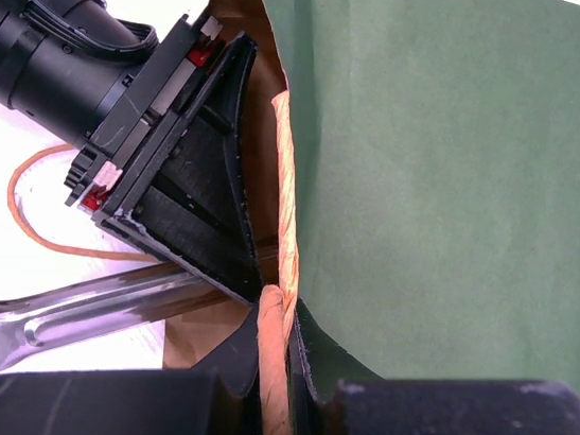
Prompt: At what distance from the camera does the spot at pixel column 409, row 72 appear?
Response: 29.1 centimetres

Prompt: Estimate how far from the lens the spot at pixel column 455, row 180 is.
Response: 29.6 centimetres

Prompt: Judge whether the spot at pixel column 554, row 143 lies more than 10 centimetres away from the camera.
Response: yes

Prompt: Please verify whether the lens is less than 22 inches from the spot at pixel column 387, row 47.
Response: yes

